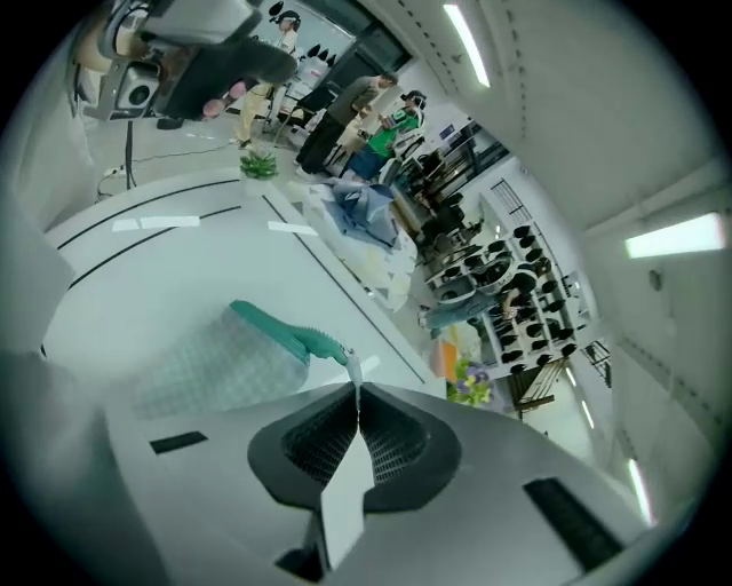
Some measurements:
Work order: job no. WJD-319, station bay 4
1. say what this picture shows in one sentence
A gripper with dark ridged fingers works on a green checked fabric item on a white table, with people and equipment in the room behind.
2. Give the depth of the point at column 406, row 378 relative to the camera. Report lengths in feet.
about 1.1 feet
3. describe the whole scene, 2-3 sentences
A fisheye wrist view shows a gripper at a white table with black lines, at the end of a teal strip on a pale green checked item that looks like a pouch. Behind the table is a bright indoor workspace with several people, a crumpled blue cloth, some plants and rows of black objects on white racks or tables. Long ceiling lights run overhead.
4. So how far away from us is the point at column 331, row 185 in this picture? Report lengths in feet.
about 2.4 feet
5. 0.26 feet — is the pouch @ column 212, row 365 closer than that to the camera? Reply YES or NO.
NO
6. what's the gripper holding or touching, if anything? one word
Zipper
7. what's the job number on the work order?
WJD-319
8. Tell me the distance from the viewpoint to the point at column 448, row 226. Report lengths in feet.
about 9.1 feet
